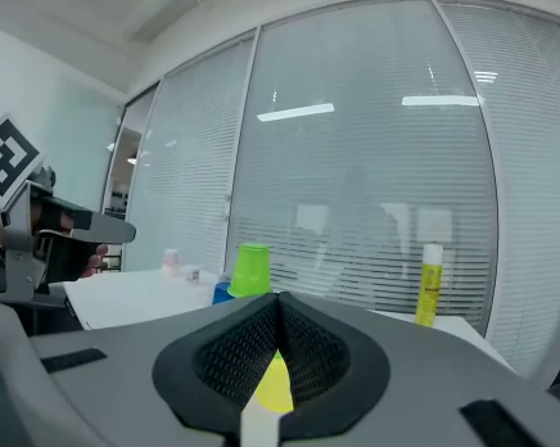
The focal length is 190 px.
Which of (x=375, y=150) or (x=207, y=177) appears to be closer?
(x=375, y=150)

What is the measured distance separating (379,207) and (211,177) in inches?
31.77

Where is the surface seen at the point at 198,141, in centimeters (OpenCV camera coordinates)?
(-49.0, -47.4, 103.8)

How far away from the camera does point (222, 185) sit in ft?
3.05

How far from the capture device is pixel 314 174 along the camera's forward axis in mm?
738

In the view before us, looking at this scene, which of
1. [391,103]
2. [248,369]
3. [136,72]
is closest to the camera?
[248,369]

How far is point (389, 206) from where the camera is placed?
0.62 meters

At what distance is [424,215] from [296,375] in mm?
681

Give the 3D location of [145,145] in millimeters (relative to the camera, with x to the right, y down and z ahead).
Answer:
(-1110, -605, 1328)

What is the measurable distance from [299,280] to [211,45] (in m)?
1.72

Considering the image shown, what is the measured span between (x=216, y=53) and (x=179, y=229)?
1.29 m

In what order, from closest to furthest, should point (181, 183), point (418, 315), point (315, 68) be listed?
1. point (418, 315)
2. point (315, 68)
3. point (181, 183)

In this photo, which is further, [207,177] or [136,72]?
[136,72]

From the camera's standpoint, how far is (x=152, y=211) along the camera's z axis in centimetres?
119.7

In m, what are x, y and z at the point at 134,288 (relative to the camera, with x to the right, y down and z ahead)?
(-0.488, 0.232, 0.566)

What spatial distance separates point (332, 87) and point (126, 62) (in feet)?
9.27

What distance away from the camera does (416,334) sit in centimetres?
6.2

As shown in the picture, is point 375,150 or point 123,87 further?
point 123,87

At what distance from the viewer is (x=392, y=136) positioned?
1.993 ft

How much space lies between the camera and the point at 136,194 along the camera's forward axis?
1.32 metres

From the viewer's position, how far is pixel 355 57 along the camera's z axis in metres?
0.66

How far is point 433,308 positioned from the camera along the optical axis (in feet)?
1.45

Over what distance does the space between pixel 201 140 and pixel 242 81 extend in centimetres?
42.7
